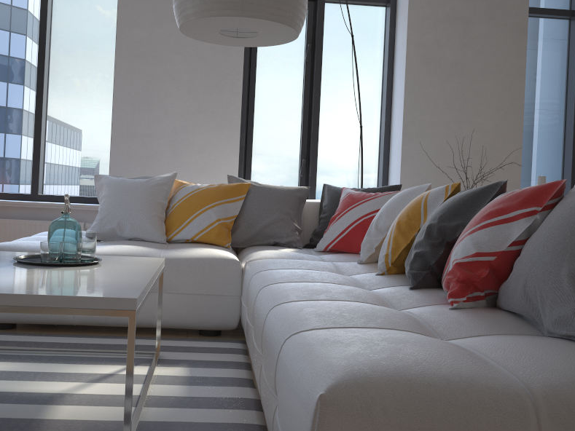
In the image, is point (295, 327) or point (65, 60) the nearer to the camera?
point (295, 327)

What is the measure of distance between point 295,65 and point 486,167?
5.92 ft

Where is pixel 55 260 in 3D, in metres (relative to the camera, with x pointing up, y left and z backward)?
(-0.17, 0.86, -2.35)

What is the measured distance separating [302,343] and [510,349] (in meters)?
0.46

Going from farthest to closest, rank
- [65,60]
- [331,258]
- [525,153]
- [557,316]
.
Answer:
[525,153]
[65,60]
[331,258]
[557,316]

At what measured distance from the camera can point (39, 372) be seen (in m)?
2.49

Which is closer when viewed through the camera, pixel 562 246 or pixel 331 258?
pixel 562 246

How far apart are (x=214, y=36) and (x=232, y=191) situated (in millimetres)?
1235

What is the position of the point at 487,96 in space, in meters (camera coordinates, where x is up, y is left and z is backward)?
(0.97, -1.62, -5.29)

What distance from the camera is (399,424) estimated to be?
1.14m

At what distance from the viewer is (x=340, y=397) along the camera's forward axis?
1.15 metres

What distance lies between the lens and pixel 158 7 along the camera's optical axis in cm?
495

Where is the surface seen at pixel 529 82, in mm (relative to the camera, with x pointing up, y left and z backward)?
(1185, -2149, -5816)

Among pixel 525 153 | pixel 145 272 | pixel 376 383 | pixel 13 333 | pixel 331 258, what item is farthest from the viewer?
pixel 525 153

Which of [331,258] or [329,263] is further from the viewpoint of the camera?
[331,258]

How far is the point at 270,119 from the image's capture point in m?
5.55

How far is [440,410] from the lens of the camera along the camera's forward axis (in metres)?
1.16

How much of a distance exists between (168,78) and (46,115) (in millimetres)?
1173

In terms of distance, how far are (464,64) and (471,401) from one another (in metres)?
4.50

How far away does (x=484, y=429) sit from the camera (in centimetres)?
116

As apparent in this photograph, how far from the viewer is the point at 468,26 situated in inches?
207

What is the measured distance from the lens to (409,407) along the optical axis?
116 cm

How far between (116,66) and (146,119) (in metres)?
0.47
